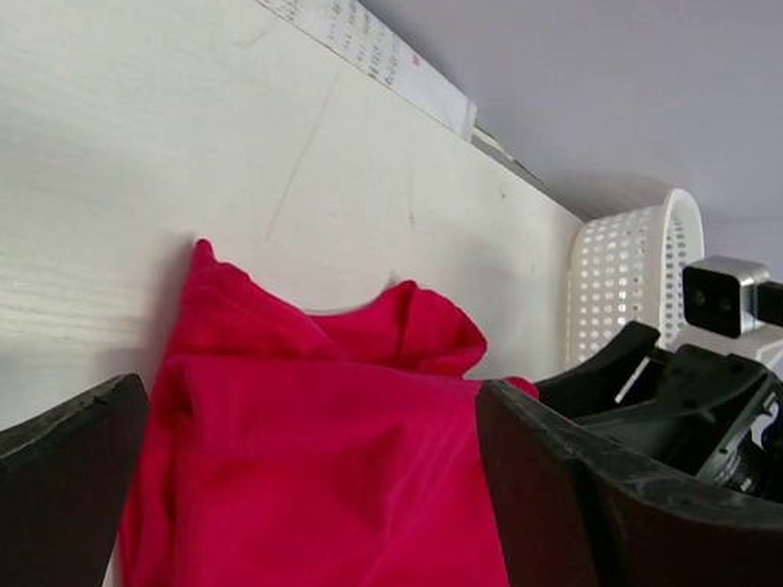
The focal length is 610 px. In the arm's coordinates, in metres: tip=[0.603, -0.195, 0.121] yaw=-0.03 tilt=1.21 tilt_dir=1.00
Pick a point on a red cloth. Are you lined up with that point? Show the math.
Red cloth: pixel (312, 542)
Where the gripper would land if lowered vertically: (97, 380)
Offset right in the image ~ 0.081 m
Offset up in the image ~ -0.069 m
Image right, in the arm's axes = (cos(yaw), sin(yaw)) = (cos(-0.03), sin(-0.03)) = (1.000, -0.030)
Image up, in the arm's axes = (-sin(yaw), cos(yaw)) = (0.030, 1.000)
Move = offset right * image right + offset up * image up = 0.081 * (1.000, -0.030) + (-0.069) * (0.030, 1.000) = (0.079, -0.071) m
New position = tip + move = (0.603, -0.195) + (0.079, -0.071) = (0.682, -0.266) m
Distance to move = sqrt(0.079**2 + (-0.071)**2) = 0.106 m
Lined up (within 0.02 m)? 0.106 >= 0.02, so no
